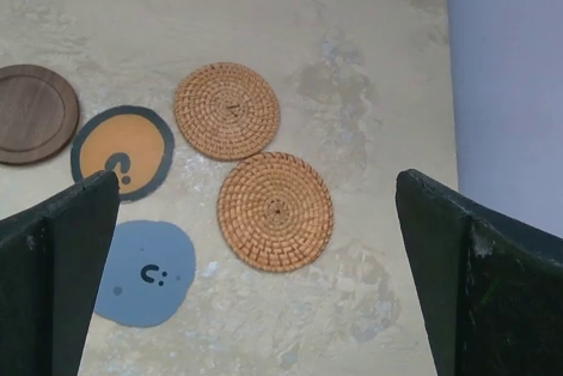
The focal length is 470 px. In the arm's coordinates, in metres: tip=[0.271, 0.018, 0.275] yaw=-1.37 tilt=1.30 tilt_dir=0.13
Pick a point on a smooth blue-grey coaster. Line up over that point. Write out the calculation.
Smooth blue-grey coaster: at (147, 279)
Where the gripper would land: (177, 268)
Gap right in the picture ≈ -0.023 m
Gap up in the picture ≈ -0.010 m
Picture right, in the arm's axes = (cos(yaw), sin(yaw)) = (cos(-1.37), sin(-1.37)) = (0.199, -0.980)
Picture up, in the arm's axes = (-sin(yaw), cos(yaw)) = (0.980, 0.199)
Move = gap right × picture right + gap up × picture up = -0.023 × (0.199, -0.980) + (-0.010) × (0.980, 0.199) = (-0.014, 0.021) m
Goal = tip + move = (0.271, 0.018) + (-0.014, 0.021) = (0.257, 0.039) m
Length of the move = √((-0.014)² + 0.021²) = 0.025 m
Lined up before moving (within 0.02 m)? 0.025 ≥ 0.02, so no
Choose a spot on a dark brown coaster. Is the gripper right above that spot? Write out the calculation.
Dark brown coaster: at (22, 110)
Where the gripper would land: (177, 268)
Gap right in the picture ≈ -0.138 m
Gap up in the picture ≈ 0.122 m
Picture right, in the arm's axes = (cos(yaw), sin(yaw)) = (cos(-1.37), sin(-1.37)) = (0.199, -0.980)
Picture up, in the arm's axes = (-sin(yaw), cos(yaw)) = (0.980, 0.199)
Move = gap right × picture right + gap up × picture up = -0.138 × (0.199, -0.980) + 0.122 × (0.980, 0.199) = (0.092, 0.160) m
Goal = tip + move = (0.271, 0.018) + (0.092, 0.160) = (0.363, 0.178) m
Length of the move = √(0.092² + 0.160²) = 0.185 m
Lined up (within 0.02 m)? 0.185 ≥ 0.02, so no
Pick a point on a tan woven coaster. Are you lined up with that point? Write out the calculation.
Tan woven coaster: at (274, 201)
Where the gripper would land: (177, 268)
Gap right in the picture ≈ 0.082 m
Gap up in the picture ≈ 0.060 m
Picture right, in the arm's axes = (cos(yaw), sin(yaw)) = (cos(-1.37), sin(-1.37)) = (0.199, -0.980)
Picture up, in the arm's axes = (-sin(yaw), cos(yaw)) = (0.980, 0.199)
Move = gap right × picture right + gap up × picture up = 0.082 × (0.199, -0.980) + 0.060 × (0.980, 0.199) = (0.075, -0.068) m
Goal = tip + move = (0.271, 0.018) + (0.075, -0.068) = (0.346, -0.050) m
Length of the move = √(0.075² + (-0.068)²) = 0.101 m
Lined up (within 0.02 m)? 0.101 ≥ 0.02, so no
